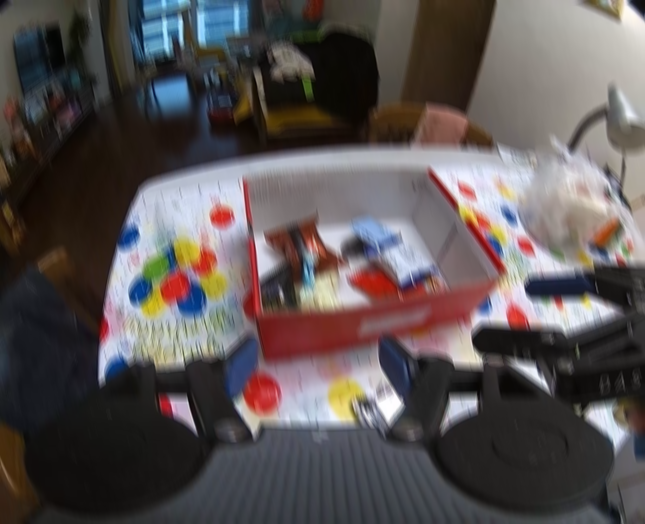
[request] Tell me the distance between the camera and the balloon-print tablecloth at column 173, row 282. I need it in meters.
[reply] about 0.386 m
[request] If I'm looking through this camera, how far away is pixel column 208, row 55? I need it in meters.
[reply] about 3.257 m
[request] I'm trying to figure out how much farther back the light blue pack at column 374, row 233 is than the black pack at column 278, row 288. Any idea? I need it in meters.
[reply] about 0.077 m
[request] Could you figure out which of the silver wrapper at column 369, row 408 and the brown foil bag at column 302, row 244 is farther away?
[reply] the brown foil bag
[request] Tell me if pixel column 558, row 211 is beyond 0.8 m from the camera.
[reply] no
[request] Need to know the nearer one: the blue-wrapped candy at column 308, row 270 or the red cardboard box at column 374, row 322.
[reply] the red cardboard box
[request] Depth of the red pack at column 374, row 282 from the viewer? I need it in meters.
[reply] about 0.390 m
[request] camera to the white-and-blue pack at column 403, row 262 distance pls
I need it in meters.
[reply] about 0.378 m
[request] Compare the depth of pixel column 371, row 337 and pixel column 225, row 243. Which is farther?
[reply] pixel column 225, row 243
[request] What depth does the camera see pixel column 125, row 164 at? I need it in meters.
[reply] about 1.895 m
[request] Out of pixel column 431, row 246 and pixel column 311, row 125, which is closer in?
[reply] pixel column 431, row 246
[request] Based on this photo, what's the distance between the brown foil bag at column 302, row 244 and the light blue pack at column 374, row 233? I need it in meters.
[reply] about 0.117 m
